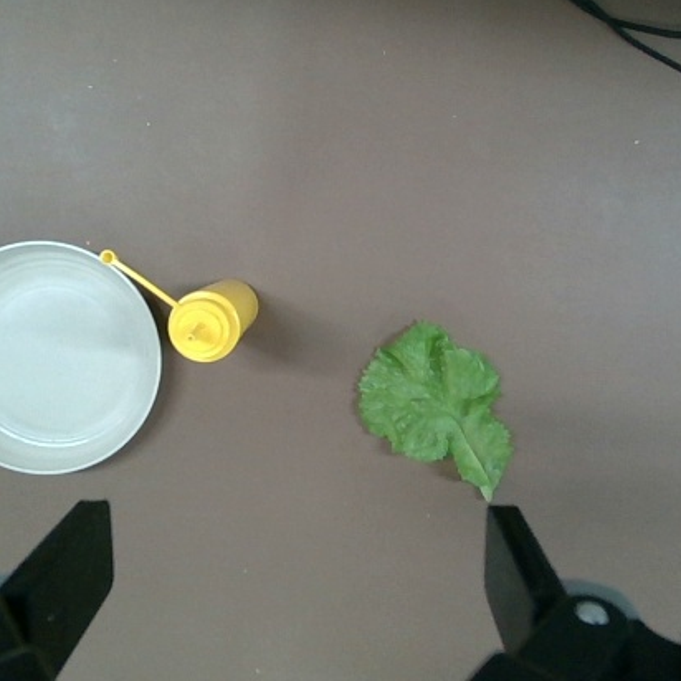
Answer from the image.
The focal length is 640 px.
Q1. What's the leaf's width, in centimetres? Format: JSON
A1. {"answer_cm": 14.5}

